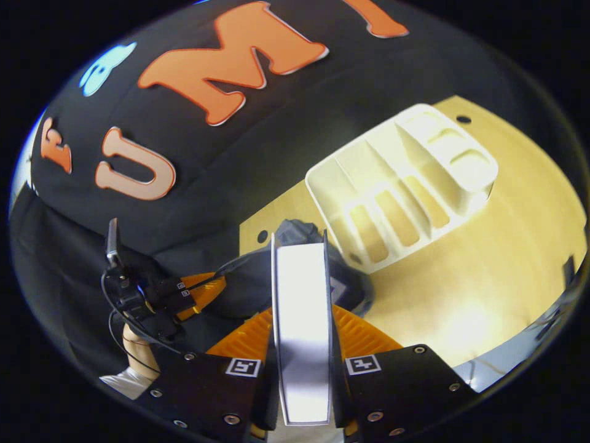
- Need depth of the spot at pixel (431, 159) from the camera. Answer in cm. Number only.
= 30
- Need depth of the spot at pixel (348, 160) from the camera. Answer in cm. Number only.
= 41
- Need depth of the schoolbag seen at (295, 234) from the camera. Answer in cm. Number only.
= 56
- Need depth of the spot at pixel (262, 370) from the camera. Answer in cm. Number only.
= 6
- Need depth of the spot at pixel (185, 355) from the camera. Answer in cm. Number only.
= 6
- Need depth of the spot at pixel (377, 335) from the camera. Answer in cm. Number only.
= 8
